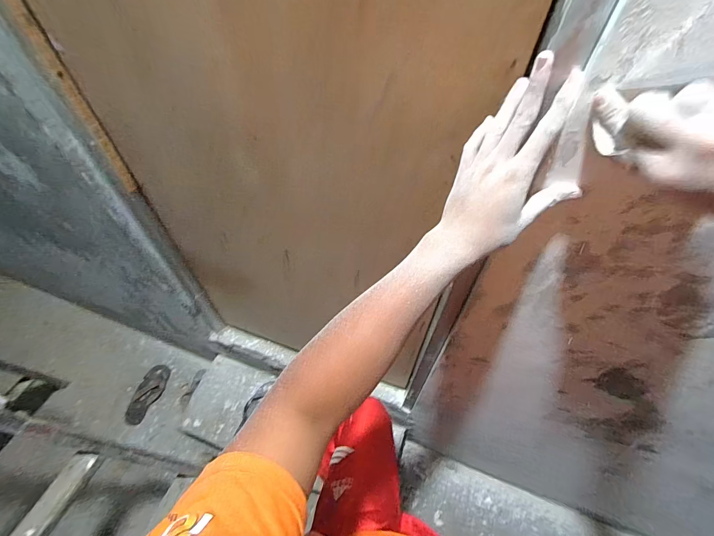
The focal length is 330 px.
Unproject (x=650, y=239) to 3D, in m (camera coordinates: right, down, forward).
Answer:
(0.310, -0.030, 0.353)

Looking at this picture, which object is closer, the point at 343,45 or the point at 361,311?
the point at 361,311

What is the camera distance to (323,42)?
0.406m

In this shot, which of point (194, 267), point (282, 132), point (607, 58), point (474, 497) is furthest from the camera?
point (474, 497)

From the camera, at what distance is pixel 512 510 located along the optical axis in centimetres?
123.3

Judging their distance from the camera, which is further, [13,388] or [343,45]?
[13,388]

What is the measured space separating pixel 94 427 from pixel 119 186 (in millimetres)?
1216

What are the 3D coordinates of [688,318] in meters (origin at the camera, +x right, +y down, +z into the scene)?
(0.401, 0.061, 0.405)

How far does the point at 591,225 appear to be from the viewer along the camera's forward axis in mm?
367

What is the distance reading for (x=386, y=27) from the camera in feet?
1.204

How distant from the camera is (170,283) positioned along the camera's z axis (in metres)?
1.024

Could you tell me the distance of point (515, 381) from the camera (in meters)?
0.685

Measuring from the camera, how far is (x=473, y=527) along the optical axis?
3.958 ft

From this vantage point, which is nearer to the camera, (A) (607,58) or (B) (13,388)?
(A) (607,58)

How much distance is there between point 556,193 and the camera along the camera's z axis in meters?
0.343

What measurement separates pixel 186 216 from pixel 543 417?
98.2 centimetres

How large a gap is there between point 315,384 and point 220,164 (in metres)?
0.494

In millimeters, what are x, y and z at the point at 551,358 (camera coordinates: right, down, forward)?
(334, 156, 578)

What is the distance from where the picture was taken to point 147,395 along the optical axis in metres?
1.442

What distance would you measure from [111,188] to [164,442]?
109.9 centimetres

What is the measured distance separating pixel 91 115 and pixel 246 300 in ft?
2.151

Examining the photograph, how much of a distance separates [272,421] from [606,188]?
0.398 metres

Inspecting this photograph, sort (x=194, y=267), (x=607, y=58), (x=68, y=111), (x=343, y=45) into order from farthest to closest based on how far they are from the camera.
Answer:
(x=194, y=267), (x=68, y=111), (x=343, y=45), (x=607, y=58)
